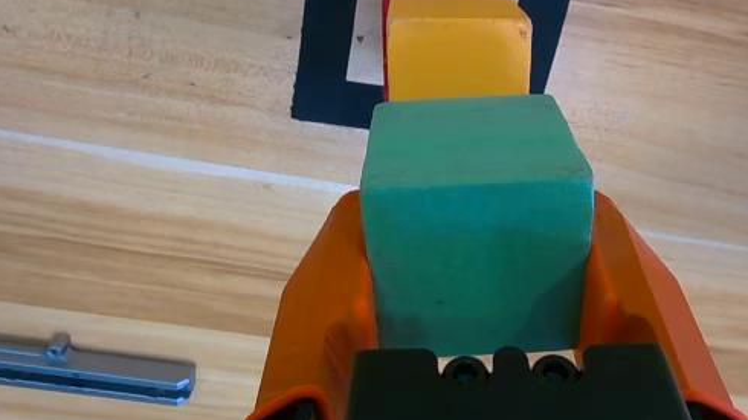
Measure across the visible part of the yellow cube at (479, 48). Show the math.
Physical size ≈ 3.8 cm
Opposite edges: (386, 48), (530, 48)
Size in the image = 530 - 386 = 144 px
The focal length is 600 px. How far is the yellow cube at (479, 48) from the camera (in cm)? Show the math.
Distance = focal length · physical size / size in the image = 600 · 3.8 / 144 = 15.8 cm
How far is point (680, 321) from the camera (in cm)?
9.7
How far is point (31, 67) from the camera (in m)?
0.240
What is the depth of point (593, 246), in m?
0.115
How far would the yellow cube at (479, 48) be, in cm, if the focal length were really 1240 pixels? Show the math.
Distance = focal length · physical size / size in the image = 1240 · 3.8 / 144 = 32.7 cm
